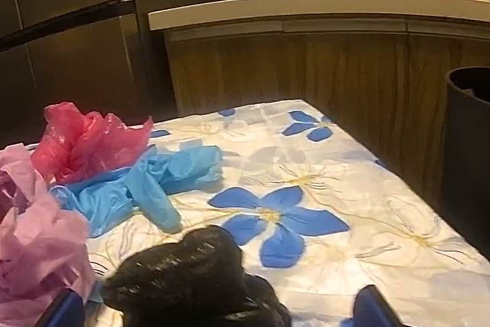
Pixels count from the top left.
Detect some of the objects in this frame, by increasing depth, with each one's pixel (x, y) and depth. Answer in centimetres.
1. blue plastic bag: [106, 200]; 27.0 cm
2. pink plastic bag: [74, 146]; 27.2 cm

